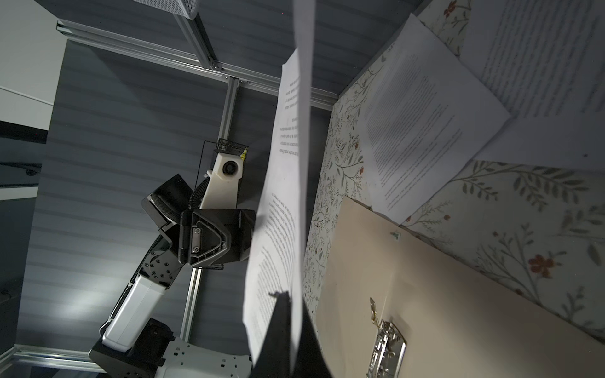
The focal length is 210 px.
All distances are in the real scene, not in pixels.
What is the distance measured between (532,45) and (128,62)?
97.6cm

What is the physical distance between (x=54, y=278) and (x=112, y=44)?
0.766m

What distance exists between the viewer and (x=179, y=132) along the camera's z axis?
0.747 meters

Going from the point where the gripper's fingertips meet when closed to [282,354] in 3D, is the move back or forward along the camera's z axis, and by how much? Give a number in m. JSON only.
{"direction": "back", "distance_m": 0.033}

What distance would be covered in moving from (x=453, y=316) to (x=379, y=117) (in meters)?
0.316

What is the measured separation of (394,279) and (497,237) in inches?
5.15

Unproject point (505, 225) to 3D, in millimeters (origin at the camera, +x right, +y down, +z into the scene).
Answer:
(167, 30, 166)

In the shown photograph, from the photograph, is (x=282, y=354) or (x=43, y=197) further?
(x=43, y=197)

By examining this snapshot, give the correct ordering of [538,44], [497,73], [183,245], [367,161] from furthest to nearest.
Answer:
[367,161] > [183,245] > [497,73] > [538,44]

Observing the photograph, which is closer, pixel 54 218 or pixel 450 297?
pixel 450 297

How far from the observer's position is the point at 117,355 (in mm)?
390

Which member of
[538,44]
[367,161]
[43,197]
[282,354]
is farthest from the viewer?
[43,197]

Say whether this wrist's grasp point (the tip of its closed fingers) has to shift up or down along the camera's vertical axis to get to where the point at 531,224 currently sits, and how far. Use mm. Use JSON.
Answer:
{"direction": "up", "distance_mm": 24}

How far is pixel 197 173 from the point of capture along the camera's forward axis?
0.757 meters

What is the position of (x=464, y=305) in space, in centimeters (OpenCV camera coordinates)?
(14.8, 9.8, 18.2)

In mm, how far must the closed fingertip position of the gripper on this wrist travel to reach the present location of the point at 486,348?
177

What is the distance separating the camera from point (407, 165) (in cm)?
29.5

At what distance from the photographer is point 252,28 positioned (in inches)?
20.72

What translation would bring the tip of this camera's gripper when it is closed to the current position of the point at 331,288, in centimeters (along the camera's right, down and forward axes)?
(8.9, 16.6, 37.6)

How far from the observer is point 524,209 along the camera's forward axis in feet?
0.511

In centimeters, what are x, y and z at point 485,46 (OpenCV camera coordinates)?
(19.3, -12.8, 21.1)

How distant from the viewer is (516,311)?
149 mm

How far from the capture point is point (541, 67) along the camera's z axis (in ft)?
0.529

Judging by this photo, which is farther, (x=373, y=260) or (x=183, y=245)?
(x=373, y=260)

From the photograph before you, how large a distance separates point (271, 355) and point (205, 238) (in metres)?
0.214

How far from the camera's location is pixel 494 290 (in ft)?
0.535

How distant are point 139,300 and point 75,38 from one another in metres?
0.836
